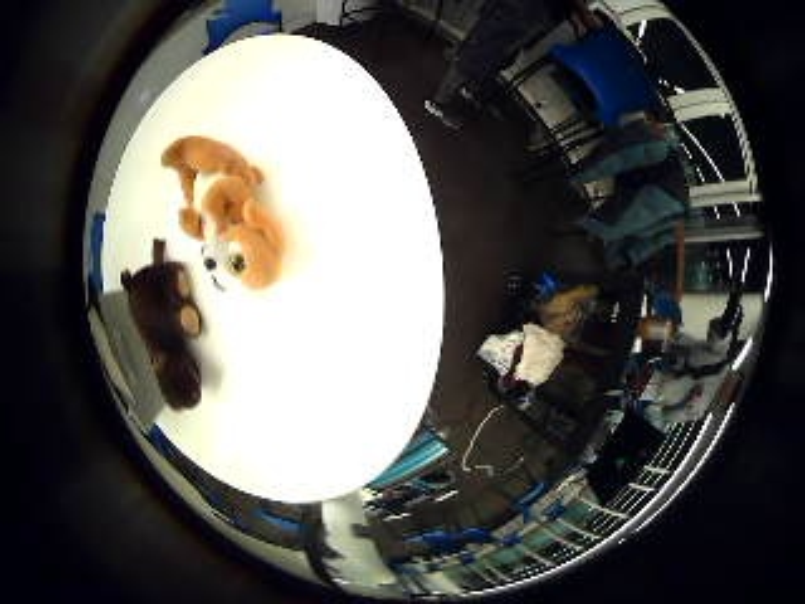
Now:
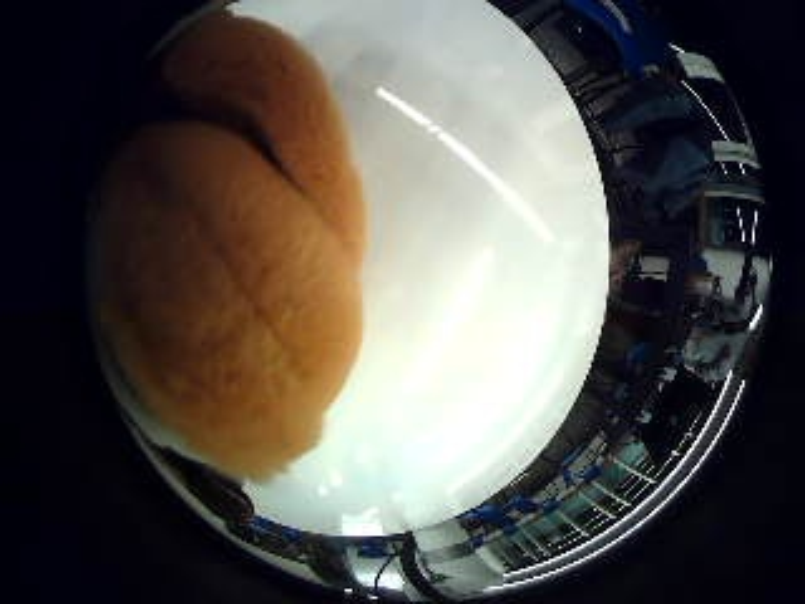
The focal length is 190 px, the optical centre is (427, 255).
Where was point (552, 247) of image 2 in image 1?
[372, 271]
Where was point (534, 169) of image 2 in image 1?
[367, 233]
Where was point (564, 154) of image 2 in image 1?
[396, 223]
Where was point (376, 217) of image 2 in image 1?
[295, 248]
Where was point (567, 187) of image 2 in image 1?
[391, 241]
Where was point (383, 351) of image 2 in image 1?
[291, 295]
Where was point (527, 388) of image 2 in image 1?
[361, 347]
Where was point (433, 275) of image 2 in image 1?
[311, 271]
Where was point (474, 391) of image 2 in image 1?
[326, 330]
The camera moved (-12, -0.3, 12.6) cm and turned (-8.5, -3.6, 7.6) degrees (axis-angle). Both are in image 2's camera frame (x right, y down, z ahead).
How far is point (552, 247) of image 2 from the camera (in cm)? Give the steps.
Match in image 1: (372, 271)
Lens distortion: too large to triangulate
Depth ≈ 9.5 cm
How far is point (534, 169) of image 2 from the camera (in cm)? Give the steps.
Match in image 1: (367, 233)
Lens distortion: too large to triangulate
Depth ≈ 8.8 cm
